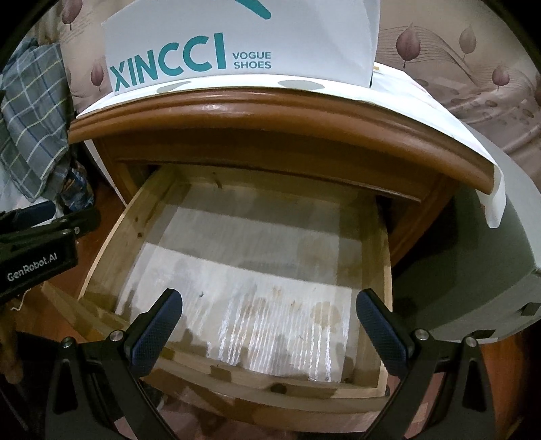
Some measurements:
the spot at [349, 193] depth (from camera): 31.7 centimeters
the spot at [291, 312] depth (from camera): 24.5 centimeters
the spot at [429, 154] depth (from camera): 10.1 centimeters
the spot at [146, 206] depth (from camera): 29.3 centimeters
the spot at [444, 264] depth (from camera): 23.7 centimeters
